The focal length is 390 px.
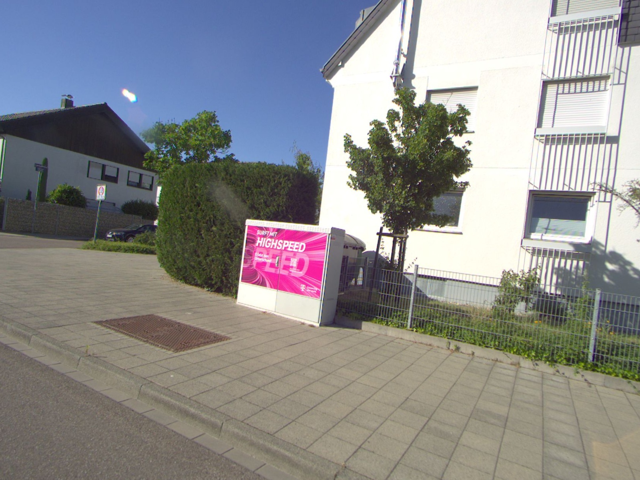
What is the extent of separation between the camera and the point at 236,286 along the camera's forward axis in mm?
8126

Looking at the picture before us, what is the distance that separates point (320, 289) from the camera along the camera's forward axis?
6.77 m

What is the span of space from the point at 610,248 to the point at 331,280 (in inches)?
288

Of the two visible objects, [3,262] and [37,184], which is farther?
[37,184]

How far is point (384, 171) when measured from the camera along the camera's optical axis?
7.83 metres

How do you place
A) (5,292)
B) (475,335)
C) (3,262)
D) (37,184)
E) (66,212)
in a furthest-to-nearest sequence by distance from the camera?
(37,184)
(66,212)
(3,262)
(5,292)
(475,335)

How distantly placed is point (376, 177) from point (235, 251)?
326cm

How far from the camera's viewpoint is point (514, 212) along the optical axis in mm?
10592

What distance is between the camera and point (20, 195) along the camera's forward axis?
26404 millimetres

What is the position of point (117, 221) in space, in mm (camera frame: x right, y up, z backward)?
(-14063, 1242, -27373)

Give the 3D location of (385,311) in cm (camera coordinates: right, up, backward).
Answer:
(117, -124, -710)

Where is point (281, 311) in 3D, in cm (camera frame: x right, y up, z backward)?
(-71, -127, -718)

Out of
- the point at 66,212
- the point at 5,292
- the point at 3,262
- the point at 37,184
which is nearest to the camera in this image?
the point at 5,292

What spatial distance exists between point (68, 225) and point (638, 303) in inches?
1095

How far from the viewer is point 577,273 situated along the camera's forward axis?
9.72 meters

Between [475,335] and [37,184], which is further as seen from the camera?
[37,184]

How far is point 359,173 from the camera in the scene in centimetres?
845

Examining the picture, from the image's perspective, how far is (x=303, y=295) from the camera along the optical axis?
274 inches

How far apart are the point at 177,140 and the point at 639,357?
53.5 ft

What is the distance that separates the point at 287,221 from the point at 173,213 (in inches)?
121

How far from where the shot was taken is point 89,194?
30.3 metres

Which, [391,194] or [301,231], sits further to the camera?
[391,194]

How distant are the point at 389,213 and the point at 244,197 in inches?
117
